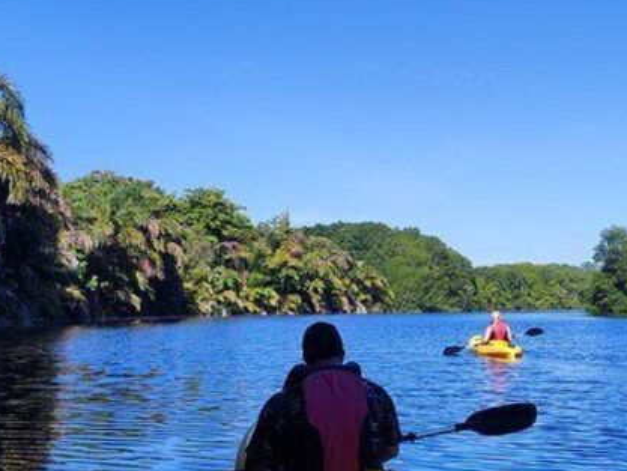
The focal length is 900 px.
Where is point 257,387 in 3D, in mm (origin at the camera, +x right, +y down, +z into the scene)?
(-1210, 3393, 20386)

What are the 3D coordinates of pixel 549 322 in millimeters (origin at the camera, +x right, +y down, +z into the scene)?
(20626, 7649, 76991)

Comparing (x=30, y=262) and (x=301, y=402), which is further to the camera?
(x=30, y=262)

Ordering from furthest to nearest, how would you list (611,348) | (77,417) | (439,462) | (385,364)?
(611,348), (385,364), (77,417), (439,462)

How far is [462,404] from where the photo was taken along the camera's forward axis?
55.7 ft

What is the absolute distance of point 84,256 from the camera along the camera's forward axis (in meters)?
62.4

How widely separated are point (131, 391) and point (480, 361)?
41.9 ft

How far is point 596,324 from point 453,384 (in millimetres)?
49628

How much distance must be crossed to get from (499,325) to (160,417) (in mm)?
16111

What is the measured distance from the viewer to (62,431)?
1349 centimetres

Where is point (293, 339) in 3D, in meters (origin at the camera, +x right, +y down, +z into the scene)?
(-0.89, 5.05, 44.22)

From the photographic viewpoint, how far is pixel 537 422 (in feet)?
46.0

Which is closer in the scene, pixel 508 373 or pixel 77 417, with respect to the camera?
pixel 77 417

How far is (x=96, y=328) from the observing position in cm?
4877

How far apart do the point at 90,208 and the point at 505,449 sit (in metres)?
60.8

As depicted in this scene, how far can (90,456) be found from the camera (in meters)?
11.5

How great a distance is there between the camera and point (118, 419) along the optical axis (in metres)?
14.9

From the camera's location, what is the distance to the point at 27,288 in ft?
167

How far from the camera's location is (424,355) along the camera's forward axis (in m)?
31.9

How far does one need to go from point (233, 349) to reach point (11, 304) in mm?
20600

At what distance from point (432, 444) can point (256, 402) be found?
229 inches

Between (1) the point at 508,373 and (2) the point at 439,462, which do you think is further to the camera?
(1) the point at 508,373

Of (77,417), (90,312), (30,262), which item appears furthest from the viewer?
(90,312)
